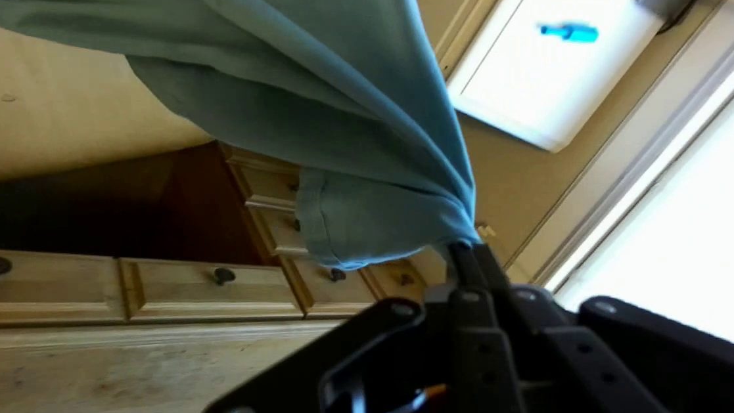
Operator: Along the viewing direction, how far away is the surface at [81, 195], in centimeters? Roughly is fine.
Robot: Roughly 119 centimeters
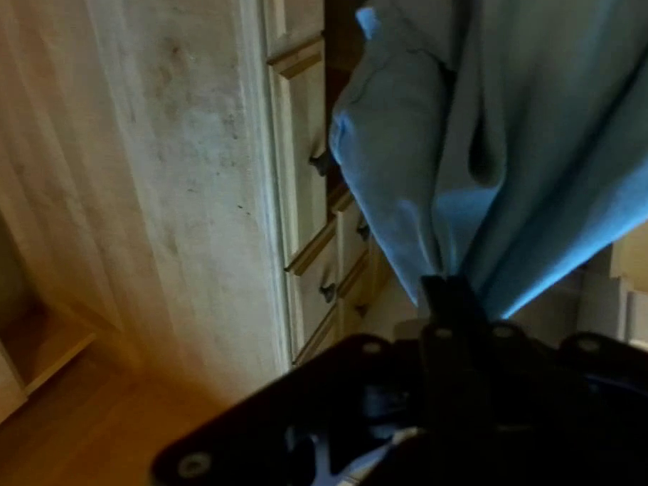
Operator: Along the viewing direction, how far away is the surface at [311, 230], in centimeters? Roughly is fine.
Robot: Roughly 69 centimeters
